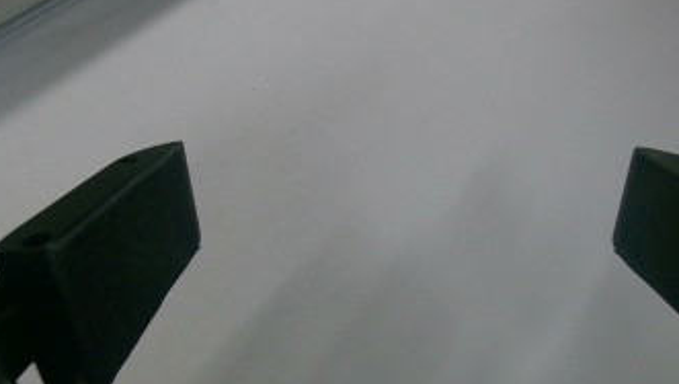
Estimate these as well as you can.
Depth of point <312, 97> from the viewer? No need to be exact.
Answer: 7 in
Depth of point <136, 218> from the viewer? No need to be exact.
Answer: 3 in
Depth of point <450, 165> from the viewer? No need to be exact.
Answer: 6 in
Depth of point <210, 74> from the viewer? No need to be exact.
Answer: 7 in
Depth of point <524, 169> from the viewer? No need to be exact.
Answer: 6 in
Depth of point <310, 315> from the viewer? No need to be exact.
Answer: 5 in
